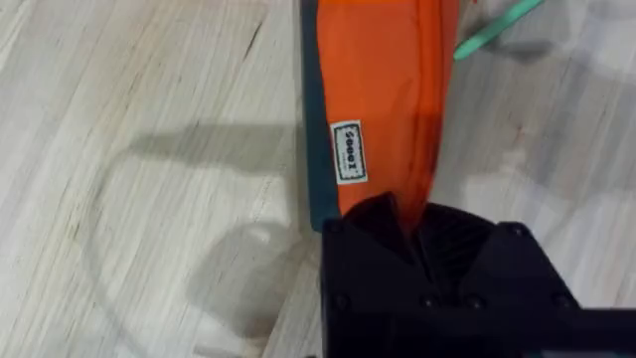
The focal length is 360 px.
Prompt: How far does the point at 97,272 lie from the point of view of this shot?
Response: The point at 97,272 sits about 24.0 cm away.

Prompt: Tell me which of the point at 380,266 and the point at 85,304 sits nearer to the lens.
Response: It looks like the point at 380,266 is nearer.

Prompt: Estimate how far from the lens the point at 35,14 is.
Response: Estimated at 24.2 cm.

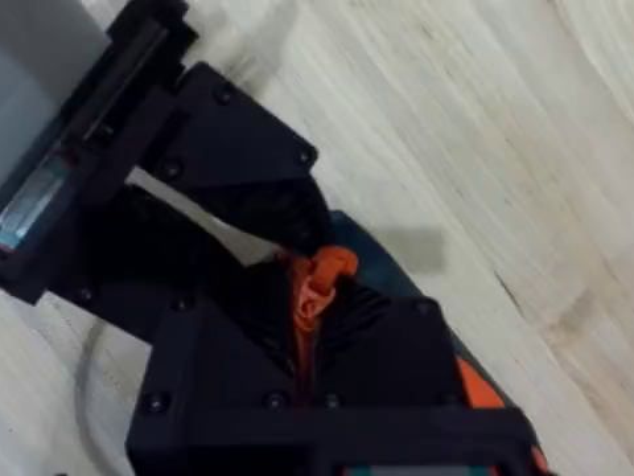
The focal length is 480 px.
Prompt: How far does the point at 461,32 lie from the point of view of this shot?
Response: The point at 461,32 sits about 31.6 cm away.

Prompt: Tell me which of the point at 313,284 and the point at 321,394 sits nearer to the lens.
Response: It looks like the point at 321,394 is nearer.

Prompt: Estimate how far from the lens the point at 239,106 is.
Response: Estimated at 15.7 cm.

